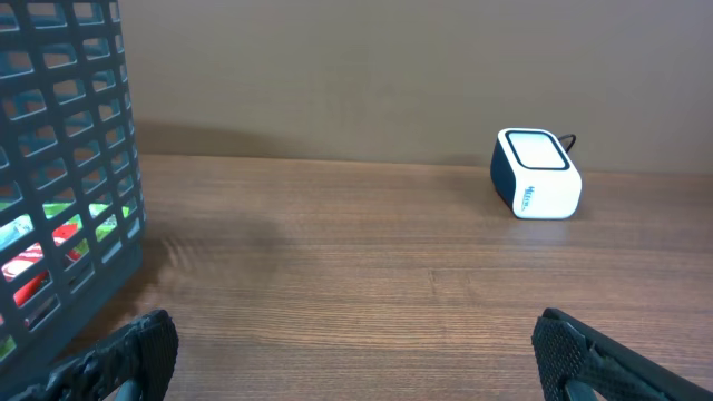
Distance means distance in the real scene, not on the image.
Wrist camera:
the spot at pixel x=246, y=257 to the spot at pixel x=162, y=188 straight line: 21.8 centimetres
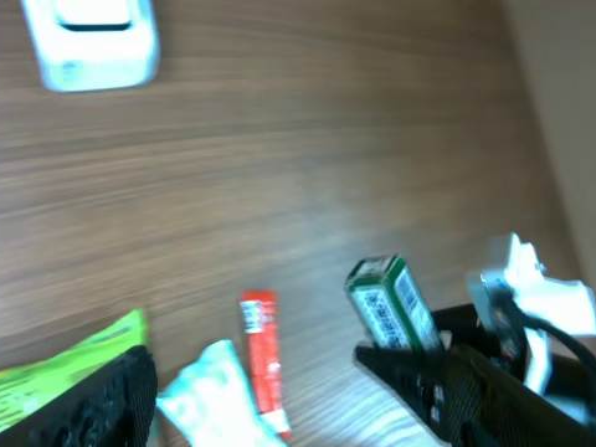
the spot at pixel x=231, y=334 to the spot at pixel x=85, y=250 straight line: 16.2 centimetres
